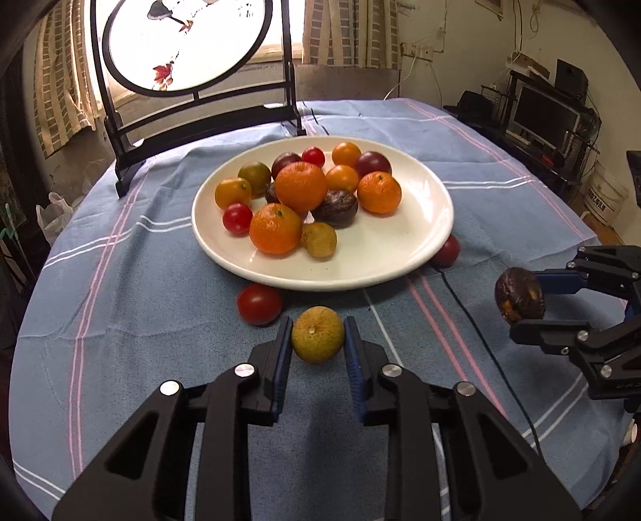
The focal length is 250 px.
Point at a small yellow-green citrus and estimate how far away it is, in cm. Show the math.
Position in the image: (317, 334)
Edges: (305, 310), (330, 359)
Apparent span = sqrt((330 - 305)^2 + (359 - 310)^2) = 55 px
Physical span: about 2.5 cm
Depth = focal length * physical span / apparent span = 250 * 2.5 / 55 = 11.4 cm
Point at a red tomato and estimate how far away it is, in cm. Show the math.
Position in the image: (259, 303)
Edges: (236, 299), (282, 311)
Apparent span = sqrt((282 - 236)^2 + (311 - 299)^2) = 48 px
Physical span: about 3.2 cm
Depth = focal length * physical span / apparent span = 250 * 3.2 / 48 = 16.7 cm
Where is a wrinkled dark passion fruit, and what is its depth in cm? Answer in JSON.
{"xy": [519, 295], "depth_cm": 10.5}
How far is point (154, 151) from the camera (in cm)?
35.2
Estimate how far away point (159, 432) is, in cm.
4.6
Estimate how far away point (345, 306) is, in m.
0.178
